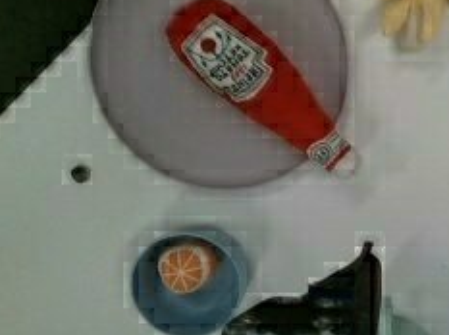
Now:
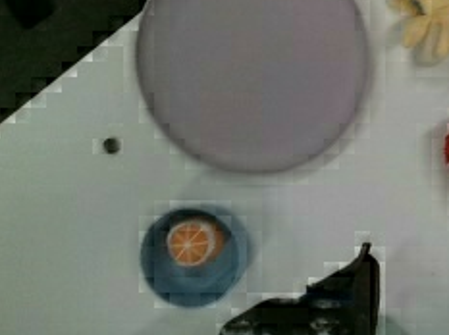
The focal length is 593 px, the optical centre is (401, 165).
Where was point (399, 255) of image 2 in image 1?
[404, 254]
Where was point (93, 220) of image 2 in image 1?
[75, 255]
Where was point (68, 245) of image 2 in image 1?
[51, 285]
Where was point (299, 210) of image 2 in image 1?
[293, 219]
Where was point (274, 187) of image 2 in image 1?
[263, 198]
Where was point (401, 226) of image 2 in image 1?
[403, 223]
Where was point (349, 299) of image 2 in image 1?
on the gripper
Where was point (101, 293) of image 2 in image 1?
[90, 333]
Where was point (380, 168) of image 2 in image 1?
[374, 164]
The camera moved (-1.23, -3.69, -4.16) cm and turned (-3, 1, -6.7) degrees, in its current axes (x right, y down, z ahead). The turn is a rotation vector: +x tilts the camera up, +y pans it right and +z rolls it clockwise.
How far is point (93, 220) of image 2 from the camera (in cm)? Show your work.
Match in image 1: (75, 255)
Lens distortion: small
Corrected for the turn = (75, 255) rotated by (3, -1, 6.7) degrees = (57, 185)
Shift in x = 57 - 93 = -36 px
Pixels from centre = 57 - 401 = -344 px
Depth = (focal length · move right - pixels from centre · move ahead) / shift = (593 · (-1.23) - (-344) · (-4.16)) / (-36) = (-729.39 - 1431.04) / (-36) = -2160.43 / (-36) = 60.0 cm
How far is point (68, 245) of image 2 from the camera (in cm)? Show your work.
Match in image 1: (51, 285)
Lens distortion: small
Corrected for the turn = (51, 285) rotated by (3, -1, 6.7) degrees = (30, 212)
Shift in x = 30 - 68 = -38 px
Pixels from centre = 30 - 401 = -371 px
Depth = (focal length · move right - pixels from centre · move ahead) / shift = (593 · (-1.23) - (-371) · (-4.16)) / (-38) = (-729.39 - 1543.36) / (-38) = -2272.75 / (-38) = 59.8 cm
